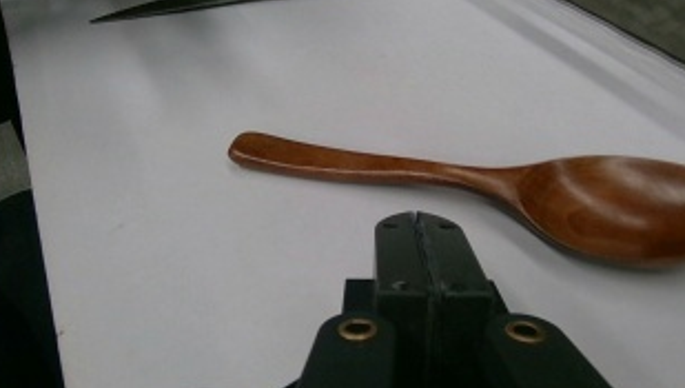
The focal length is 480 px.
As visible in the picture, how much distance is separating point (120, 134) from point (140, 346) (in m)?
0.118

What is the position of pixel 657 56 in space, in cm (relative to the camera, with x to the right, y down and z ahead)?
(13.3, -5.8, 19.8)

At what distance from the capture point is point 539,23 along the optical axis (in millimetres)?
228

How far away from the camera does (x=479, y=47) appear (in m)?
0.225

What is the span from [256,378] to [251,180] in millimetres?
83

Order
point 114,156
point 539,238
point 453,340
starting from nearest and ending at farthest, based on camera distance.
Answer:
point 453,340, point 539,238, point 114,156

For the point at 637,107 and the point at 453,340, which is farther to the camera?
the point at 637,107

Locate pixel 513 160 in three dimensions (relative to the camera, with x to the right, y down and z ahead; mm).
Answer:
(65, -13, 180)

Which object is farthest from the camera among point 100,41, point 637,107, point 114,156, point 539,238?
point 100,41

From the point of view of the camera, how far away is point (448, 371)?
0.236 ft

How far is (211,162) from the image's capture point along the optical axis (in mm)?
214

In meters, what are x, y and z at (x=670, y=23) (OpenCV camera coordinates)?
(0.131, -0.068, 0.188)

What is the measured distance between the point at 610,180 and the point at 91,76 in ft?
0.873

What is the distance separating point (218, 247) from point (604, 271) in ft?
0.441

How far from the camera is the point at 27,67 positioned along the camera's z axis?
0.298 meters

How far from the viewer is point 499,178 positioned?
0.162 metres

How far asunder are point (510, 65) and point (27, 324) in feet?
0.893

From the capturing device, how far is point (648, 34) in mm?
199

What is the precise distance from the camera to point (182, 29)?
0.951ft

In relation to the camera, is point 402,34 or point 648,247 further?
point 402,34

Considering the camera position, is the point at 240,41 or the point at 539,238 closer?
the point at 539,238

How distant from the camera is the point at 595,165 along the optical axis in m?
0.154

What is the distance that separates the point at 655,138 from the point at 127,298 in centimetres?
20.3
